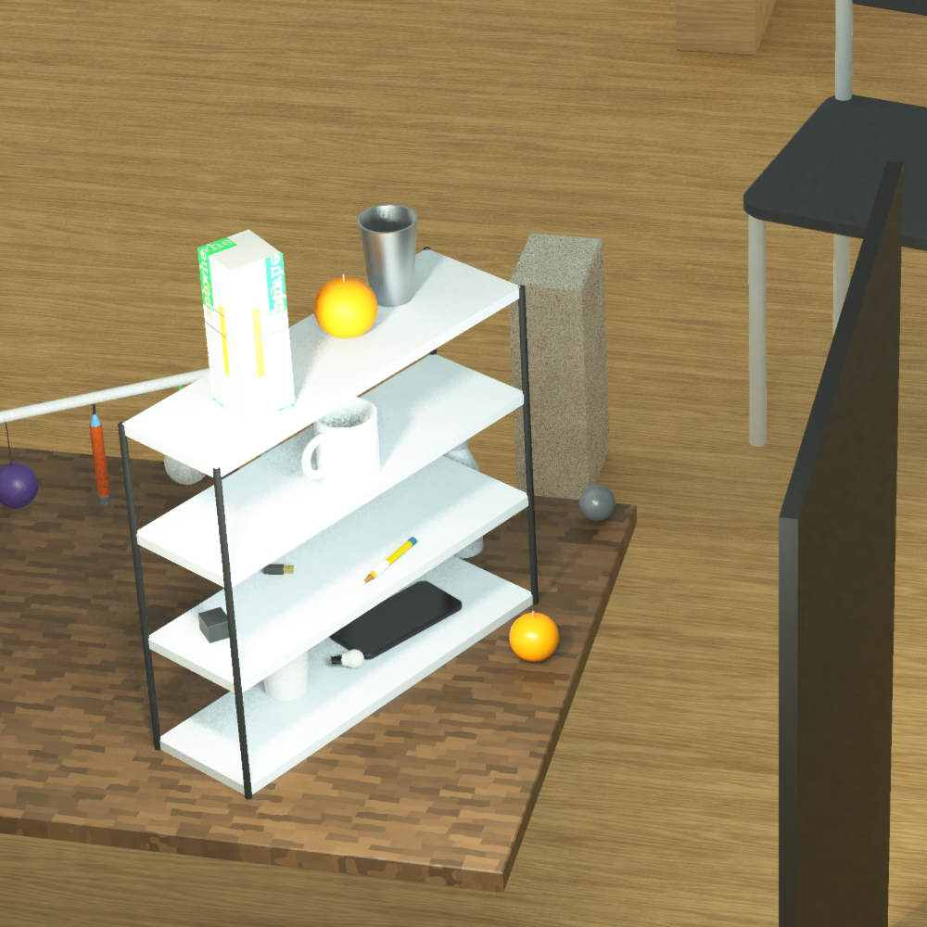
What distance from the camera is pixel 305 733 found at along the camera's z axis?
14.147 feet

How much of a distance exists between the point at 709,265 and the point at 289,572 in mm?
2425

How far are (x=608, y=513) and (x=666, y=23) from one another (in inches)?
116.70

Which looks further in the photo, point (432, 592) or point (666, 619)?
point (666, 619)

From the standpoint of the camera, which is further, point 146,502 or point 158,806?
point 146,502

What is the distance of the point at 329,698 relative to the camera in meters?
4.369

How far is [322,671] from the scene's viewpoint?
4.416 m

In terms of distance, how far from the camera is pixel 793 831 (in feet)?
12.984

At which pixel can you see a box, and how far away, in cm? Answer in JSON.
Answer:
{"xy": [247, 326], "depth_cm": 401.1}

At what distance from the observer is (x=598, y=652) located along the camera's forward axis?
5.626 m

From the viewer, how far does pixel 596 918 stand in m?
5.092

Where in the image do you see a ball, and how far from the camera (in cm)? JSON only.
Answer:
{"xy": [597, 502], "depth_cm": 465.8}

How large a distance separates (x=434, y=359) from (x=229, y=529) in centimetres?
42.5

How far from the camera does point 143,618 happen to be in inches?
166.12

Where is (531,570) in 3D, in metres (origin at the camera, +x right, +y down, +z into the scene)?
(0.084, 0.131, 4.511)

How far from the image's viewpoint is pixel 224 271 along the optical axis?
397.6cm

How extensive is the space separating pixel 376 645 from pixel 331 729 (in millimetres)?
163

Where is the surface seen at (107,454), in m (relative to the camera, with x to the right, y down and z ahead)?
(-0.598, -0.015, 6.172)

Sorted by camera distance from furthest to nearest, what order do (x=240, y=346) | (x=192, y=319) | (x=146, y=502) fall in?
1. (x=192, y=319)
2. (x=146, y=502)
3. (x=240, y=346)
